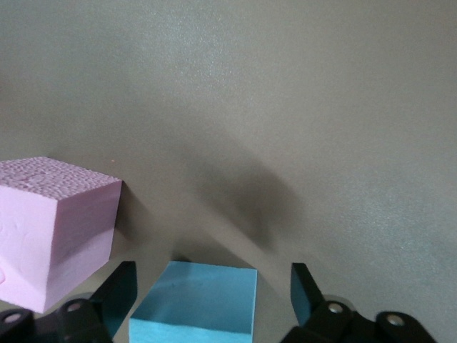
(1) Suppose a pointer is wrongly resting on the pink block at [59, 205] instead of the light blue block at [198, 303]. To fix it, should it slide left or right in the picture?
(a) left (b) right
Solution: (b) right
(2) Turning the picture a quarter turn clockwise, is the light blue block at [198, 303] then above or below the pink block at [59, 205]?
(a) above (b) below
Solution: (b) below
